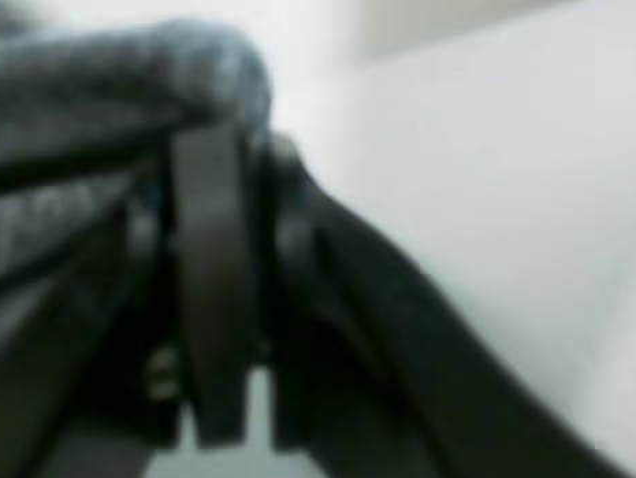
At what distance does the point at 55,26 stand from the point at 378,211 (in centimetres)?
10.1

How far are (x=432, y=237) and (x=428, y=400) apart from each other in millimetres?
156

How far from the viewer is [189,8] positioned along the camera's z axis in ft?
0.661

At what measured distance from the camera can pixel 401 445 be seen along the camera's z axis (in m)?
0.072

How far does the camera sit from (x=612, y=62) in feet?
0.820

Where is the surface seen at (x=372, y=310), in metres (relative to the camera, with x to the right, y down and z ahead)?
(0.006, 0.008, 0.082)

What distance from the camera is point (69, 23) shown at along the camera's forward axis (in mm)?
189

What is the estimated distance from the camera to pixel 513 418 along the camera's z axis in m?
0.068

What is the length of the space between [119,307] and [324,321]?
0.024 meters

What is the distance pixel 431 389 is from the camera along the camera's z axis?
7.1 centimetres

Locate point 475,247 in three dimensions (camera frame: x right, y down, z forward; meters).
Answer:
(0.046, 0.002, 0.228)

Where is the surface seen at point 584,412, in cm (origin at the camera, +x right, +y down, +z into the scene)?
(8.0, 5.3, 23.7)

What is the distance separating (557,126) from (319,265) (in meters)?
0.169

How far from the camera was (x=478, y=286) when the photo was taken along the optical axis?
0.746 feet

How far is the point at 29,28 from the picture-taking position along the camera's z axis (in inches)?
7.31

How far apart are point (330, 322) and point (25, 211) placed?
0.112 meters

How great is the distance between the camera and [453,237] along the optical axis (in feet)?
0.741

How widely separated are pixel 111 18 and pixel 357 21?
0.070m
